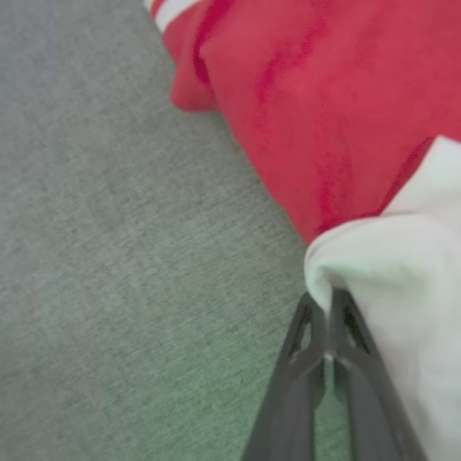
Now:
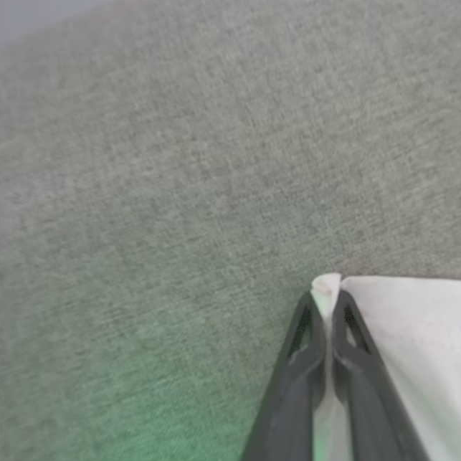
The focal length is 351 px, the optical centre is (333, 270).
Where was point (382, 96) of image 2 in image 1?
out of view
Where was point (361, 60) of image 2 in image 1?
out of view
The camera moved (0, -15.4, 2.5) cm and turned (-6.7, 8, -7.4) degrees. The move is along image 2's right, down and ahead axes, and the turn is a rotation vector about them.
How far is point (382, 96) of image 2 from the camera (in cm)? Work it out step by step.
In image 1: out of view, so can't triangulate
Depth by eye: about 9.7 cm
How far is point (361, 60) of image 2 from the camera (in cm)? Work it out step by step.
In image 1: out of view, so can't triangulate
Depth by eye: about 9.6 cm
